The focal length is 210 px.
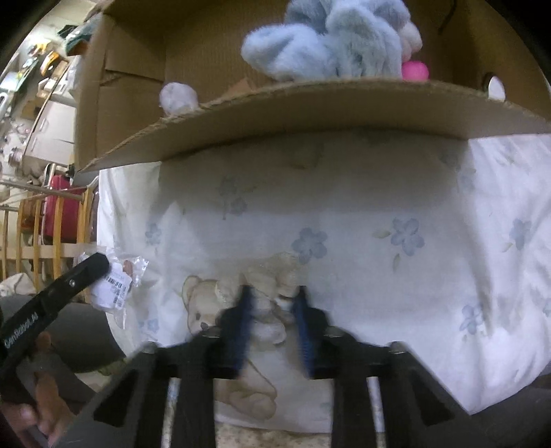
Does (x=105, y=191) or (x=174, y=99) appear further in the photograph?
(x=105, y=191)

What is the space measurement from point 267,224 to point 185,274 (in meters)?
0.08

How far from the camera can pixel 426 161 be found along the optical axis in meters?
0.10

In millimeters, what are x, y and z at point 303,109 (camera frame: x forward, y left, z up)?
(71, -12, 51)

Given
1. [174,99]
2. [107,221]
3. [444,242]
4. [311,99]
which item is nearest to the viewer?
[311,99]

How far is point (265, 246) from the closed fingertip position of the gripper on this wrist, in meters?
0.03

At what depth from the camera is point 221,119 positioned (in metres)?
0.07

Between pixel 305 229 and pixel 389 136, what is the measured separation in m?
0.08

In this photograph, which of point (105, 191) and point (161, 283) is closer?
point (161, 283)

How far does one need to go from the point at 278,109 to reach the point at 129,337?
10.86 inches

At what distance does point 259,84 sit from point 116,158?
11.7 centimetres

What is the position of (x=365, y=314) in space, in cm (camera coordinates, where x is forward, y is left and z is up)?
(11.2, -5.5, -4.5)

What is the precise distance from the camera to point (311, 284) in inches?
4.94

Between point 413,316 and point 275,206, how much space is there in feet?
0.37

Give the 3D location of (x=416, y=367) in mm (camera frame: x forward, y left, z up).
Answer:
(53, -51, -46)

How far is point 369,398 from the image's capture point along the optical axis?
0.145ft

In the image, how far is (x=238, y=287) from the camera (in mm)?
130

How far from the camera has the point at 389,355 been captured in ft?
0.21

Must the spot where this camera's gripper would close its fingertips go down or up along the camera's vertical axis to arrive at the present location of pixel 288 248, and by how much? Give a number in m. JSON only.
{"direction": "up", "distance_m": 0.030}

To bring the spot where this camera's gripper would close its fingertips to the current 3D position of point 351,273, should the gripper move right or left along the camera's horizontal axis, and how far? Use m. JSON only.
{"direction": "right", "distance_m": 0.045}

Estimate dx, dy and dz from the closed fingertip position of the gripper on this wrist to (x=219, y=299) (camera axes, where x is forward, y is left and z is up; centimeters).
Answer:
(0.9, 3.8, -0.5)

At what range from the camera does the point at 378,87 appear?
1.64 inches

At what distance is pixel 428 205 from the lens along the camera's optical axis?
101 mm

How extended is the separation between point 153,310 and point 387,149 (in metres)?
0.24

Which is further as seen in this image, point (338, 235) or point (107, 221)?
point (107, 221)

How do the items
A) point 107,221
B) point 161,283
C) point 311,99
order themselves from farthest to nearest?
1. point 107,221
2. point 161,283
3. point 311,99

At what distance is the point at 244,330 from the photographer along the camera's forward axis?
0.09 m
